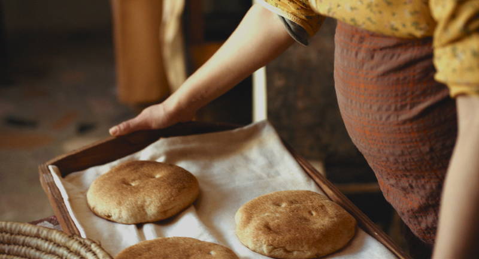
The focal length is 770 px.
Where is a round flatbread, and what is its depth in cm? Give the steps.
Location: (142, 192)
Endpoints: (87, 198), (197, 186)
Size in the image = √((197 − 87)² + (198 − 186)²) = 111 px
Real size ≈ 19.5 cm
Distance from the camera = focal length × real size / size in the image = 770 × 19.5 / 111 = 135.3 cm
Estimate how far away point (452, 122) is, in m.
1.150
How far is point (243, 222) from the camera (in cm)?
127.7
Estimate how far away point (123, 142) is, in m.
1.518
